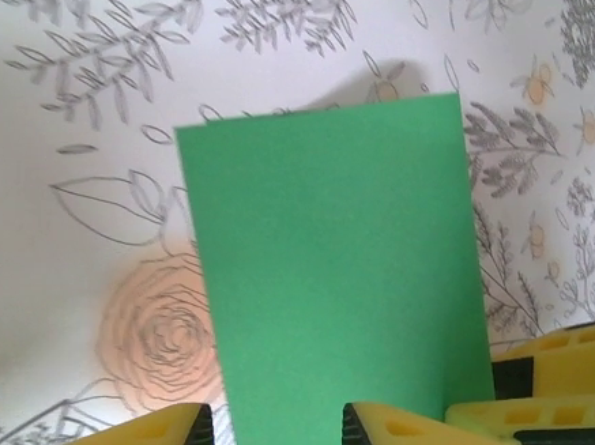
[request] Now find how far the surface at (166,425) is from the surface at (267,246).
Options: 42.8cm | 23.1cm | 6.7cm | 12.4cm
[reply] 6.7cm
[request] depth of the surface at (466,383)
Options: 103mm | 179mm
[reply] 179mm
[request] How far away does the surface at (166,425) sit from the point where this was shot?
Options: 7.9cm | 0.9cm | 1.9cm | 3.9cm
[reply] 7.9cm
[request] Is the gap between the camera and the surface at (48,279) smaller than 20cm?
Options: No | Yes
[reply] Yes
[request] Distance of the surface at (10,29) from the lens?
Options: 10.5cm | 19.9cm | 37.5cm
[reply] 10.5cm
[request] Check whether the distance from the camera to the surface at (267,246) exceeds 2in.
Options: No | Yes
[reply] Yes
